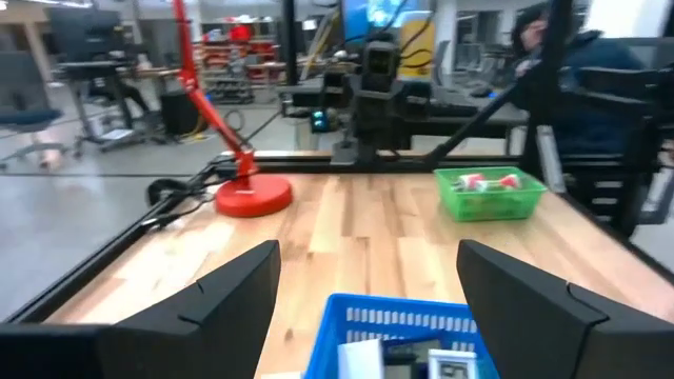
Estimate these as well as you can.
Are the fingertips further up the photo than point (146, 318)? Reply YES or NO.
YES
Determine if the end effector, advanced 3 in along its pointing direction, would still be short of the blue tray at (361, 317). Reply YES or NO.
YES
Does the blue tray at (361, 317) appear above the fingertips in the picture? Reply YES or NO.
NO
